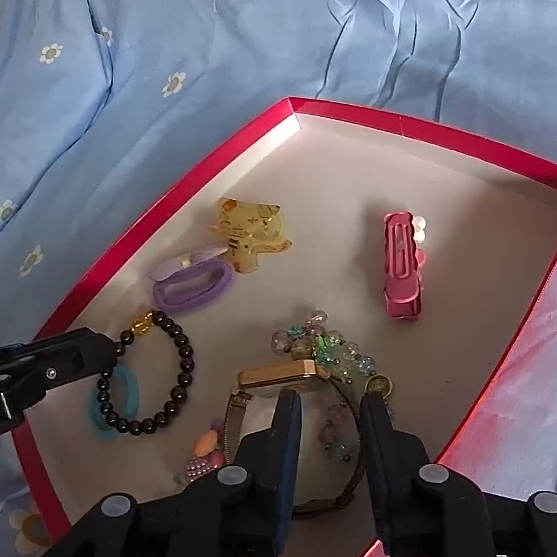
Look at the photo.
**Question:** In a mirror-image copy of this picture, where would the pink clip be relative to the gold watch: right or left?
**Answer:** Left.

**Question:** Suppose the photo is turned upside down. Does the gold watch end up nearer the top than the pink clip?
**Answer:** Yes.

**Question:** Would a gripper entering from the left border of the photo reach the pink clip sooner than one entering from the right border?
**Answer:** No.

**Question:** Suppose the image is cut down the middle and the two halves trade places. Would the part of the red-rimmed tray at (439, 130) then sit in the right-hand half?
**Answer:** No.

